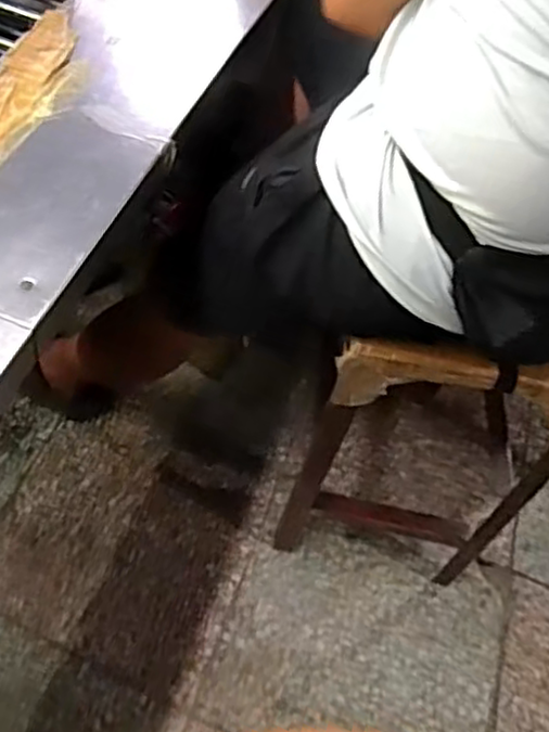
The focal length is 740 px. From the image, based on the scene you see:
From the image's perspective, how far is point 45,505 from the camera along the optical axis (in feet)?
4.106

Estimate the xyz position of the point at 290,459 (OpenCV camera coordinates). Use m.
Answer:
(0.023, 0.152, 1.362)

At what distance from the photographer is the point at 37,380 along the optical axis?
1.320 meters

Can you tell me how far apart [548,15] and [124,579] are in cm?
99.7

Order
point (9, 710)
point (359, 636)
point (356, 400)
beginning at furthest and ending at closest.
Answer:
point (359, 636), point (9, 710), point (356, 400)

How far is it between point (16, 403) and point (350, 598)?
640mm

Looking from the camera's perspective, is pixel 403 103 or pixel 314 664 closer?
pixel 403 103

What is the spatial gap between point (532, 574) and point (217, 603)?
1.692 feet

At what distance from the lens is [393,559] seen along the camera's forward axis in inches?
51.55

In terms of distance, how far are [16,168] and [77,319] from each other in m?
0.741

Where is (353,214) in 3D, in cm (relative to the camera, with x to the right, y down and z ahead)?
(7.3, -14.3, 69.0)

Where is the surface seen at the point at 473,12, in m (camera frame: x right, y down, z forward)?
(0.165, -0.290, 0.586)

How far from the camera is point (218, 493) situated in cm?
132.0

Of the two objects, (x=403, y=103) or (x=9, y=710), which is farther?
(x=9, y=710)

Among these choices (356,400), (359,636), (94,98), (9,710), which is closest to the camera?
(94,98)

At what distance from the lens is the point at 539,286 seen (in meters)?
0.714

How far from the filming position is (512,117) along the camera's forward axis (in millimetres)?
573

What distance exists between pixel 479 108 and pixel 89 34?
492mm

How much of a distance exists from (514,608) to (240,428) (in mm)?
508

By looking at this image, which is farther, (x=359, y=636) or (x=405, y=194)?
(x=359, y=636)

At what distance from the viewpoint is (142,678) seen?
116.3 cm

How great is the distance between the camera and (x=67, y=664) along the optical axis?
1148mm

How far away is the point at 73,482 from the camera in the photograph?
4.196 ft
